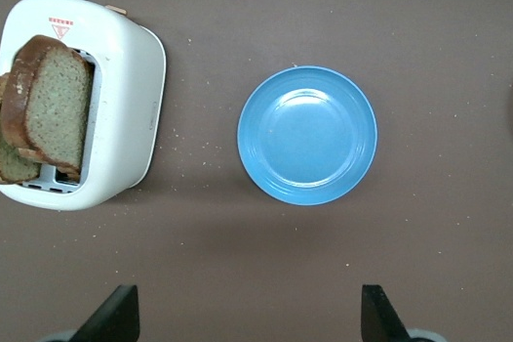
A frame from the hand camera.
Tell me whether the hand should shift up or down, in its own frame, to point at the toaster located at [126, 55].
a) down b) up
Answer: b) up
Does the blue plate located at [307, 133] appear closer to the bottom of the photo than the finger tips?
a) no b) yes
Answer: a) no
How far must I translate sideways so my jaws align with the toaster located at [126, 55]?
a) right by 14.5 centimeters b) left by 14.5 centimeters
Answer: b) left by 14.5 centimeters
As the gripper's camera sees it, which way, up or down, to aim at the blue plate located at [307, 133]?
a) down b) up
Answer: b) up
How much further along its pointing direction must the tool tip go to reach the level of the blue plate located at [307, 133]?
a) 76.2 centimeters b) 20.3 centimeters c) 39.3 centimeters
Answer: c) 39.3 centimeters
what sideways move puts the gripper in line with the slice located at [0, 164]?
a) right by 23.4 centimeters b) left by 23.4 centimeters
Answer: b) left by 23.4 centimeters
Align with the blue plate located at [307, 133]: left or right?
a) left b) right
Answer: b) right
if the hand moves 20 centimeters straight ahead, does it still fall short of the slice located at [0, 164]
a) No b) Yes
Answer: a) No
